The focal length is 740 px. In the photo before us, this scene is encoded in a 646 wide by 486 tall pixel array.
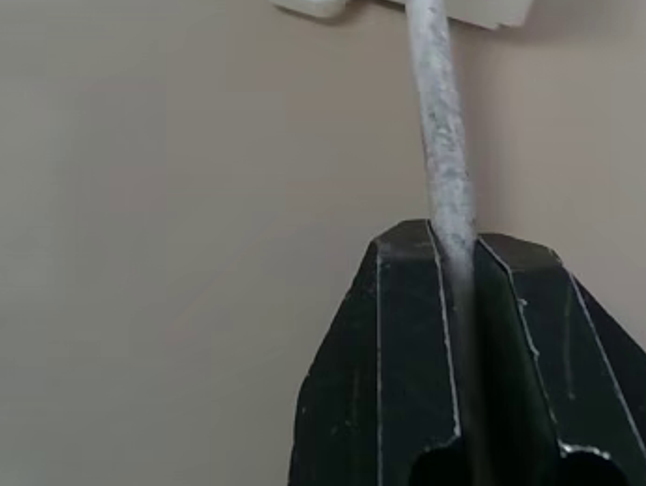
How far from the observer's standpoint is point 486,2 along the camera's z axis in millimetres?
135

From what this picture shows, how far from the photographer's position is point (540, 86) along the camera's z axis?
13.8cm

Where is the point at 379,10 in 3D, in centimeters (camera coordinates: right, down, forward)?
(1.2, -4.7, 14.6)

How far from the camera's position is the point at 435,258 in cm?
7.8

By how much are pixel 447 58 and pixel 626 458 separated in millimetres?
64

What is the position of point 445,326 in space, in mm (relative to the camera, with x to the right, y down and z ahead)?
(11, 8, 69)

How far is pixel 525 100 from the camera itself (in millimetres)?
136

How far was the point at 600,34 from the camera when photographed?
5.71 inches

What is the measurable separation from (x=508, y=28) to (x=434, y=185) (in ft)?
0.22

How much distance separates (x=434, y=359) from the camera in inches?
2.59

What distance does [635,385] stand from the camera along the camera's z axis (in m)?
0.07

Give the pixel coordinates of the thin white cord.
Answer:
(435, 107)

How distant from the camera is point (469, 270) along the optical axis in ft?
0.28
